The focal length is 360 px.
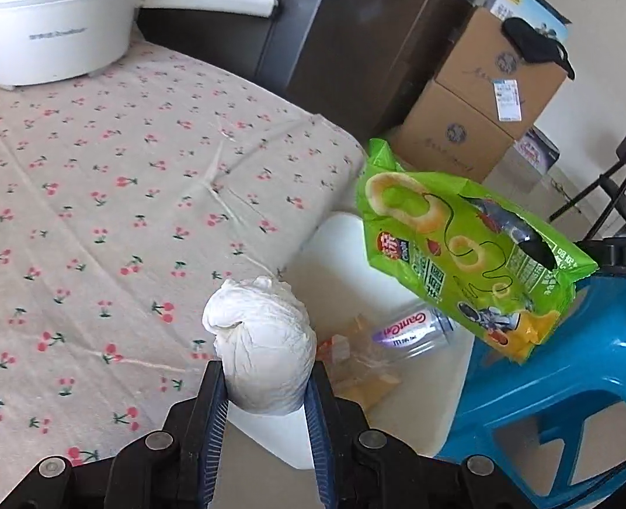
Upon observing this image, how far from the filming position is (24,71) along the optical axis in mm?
273

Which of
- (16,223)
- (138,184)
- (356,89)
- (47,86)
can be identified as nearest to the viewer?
(16,223)

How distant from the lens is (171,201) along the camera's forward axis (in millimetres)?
272

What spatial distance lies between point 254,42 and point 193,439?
627 millimetres

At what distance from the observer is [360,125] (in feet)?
3.26

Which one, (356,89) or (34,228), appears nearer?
(34,228)

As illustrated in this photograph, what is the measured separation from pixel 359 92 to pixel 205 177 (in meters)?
0.65

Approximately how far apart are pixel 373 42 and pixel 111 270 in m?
0.72

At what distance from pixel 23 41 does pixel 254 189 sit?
32.2 cm

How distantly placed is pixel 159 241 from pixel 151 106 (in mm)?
198

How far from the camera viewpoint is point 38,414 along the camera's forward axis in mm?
139

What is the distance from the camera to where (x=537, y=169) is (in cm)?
208.8

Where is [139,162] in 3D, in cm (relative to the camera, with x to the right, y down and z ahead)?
(-15.4, -8.6, 28.9)

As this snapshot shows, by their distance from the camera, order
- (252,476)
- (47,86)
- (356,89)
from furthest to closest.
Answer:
(356,89) → (252,476) → (47,86)

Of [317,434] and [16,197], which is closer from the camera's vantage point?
[317,434]

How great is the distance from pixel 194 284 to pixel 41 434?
0.14 metres

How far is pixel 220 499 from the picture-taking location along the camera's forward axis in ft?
1.31

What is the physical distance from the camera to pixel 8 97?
0.28 metres

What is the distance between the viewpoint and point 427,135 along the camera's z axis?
112.1 centimetres

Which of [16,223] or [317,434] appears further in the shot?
[16,223]

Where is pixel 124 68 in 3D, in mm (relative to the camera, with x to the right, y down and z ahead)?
(-242, -257, 385)

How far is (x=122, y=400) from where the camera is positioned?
16.8cm

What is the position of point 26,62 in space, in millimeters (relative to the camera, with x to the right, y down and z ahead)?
(-312, -230, 266)
